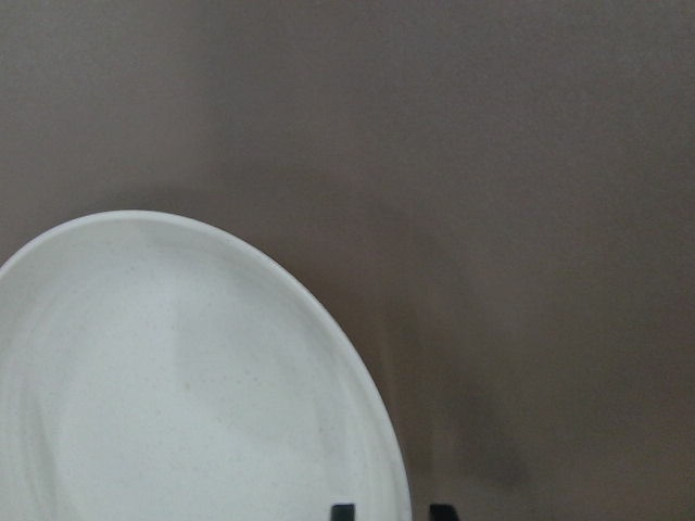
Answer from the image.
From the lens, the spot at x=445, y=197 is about 0.166 m away.
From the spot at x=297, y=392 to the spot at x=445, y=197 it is 0.086 m.
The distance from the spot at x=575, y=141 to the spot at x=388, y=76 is 0.063 m.
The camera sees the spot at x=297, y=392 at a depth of 0.180 m.
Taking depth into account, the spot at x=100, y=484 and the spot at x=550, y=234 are 0.209 m apart.
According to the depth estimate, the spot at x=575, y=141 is 0.153 m from the camera.
